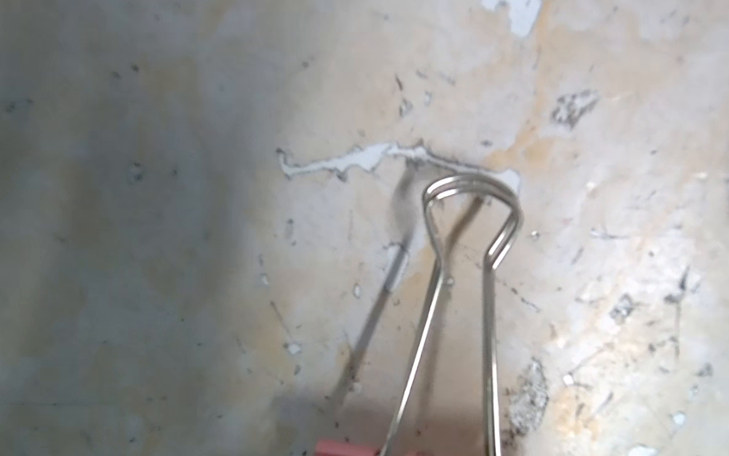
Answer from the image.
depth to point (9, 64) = 11.9 centimetres.
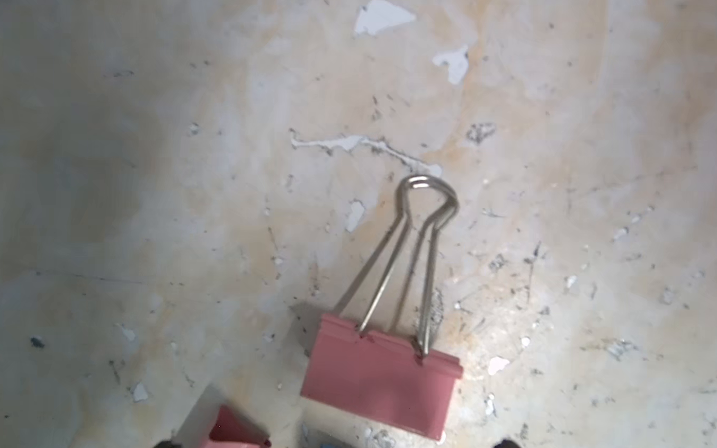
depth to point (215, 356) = 13.5 centimetres.
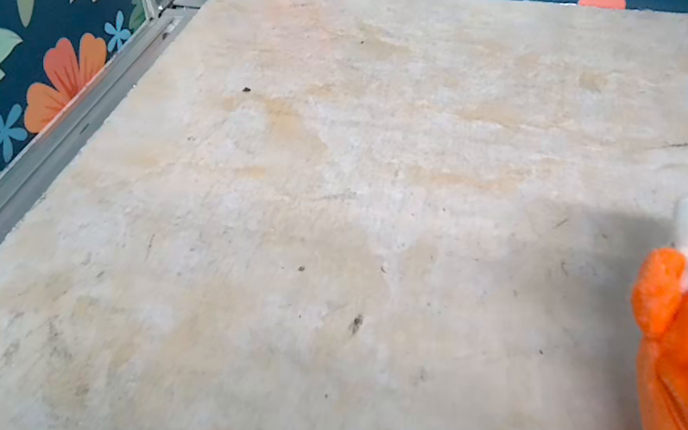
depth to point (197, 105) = 35.6 centimetres.
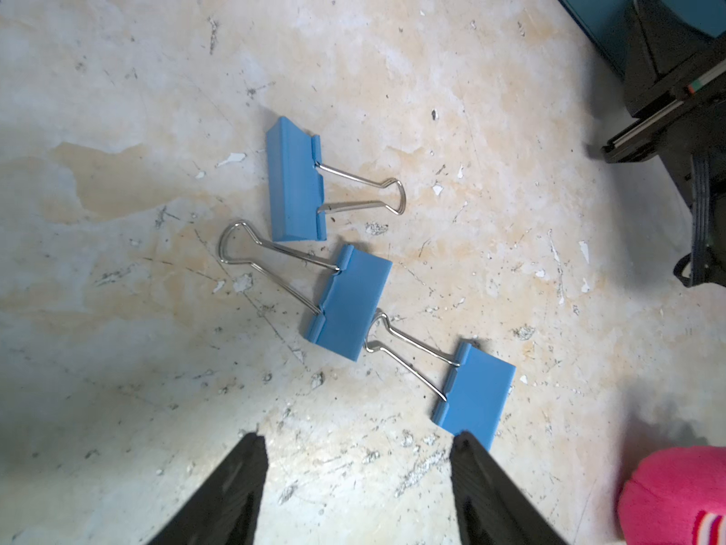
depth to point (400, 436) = 17.4 centimetres.
